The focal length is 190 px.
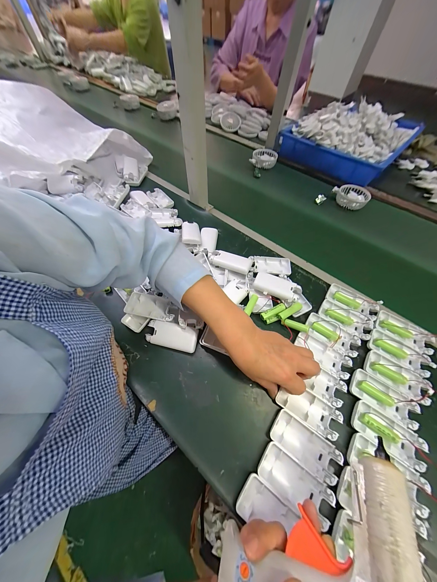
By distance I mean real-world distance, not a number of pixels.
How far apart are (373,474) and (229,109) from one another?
1255mm

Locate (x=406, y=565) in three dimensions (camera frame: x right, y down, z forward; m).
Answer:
(0.154, 0.225, 0.157)

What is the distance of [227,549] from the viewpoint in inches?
7.98

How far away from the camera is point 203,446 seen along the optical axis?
11.16 inches

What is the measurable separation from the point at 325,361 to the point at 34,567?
0.395m

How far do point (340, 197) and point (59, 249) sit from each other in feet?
2.336

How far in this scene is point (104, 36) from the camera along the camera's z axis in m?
1.093

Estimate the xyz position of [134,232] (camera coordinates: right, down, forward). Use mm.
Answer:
(-111, -78, 252)

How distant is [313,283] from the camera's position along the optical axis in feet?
1.401

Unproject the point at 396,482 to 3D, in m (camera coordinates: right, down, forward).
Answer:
(0.175, 0.188, 0.188)

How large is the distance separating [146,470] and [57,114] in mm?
1025

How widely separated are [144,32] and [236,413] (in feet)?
6.160

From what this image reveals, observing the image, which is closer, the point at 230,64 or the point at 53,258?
the point at 53,258

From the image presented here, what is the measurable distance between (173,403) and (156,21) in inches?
68.61

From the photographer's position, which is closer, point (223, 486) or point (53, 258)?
point (53, 258)

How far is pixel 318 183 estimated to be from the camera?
0.644m

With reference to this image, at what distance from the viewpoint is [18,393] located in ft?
0.497

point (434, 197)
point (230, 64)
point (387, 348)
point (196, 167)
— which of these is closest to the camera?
point (387, 348)

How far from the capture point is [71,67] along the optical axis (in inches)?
47.58

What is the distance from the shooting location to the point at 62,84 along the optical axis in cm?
112.5

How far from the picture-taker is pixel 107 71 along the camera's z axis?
1.112m

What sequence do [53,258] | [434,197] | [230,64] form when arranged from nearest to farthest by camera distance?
1. [53,258]
2. [434,197]
3. [230,64]

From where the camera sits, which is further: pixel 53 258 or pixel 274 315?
pixel 274 315
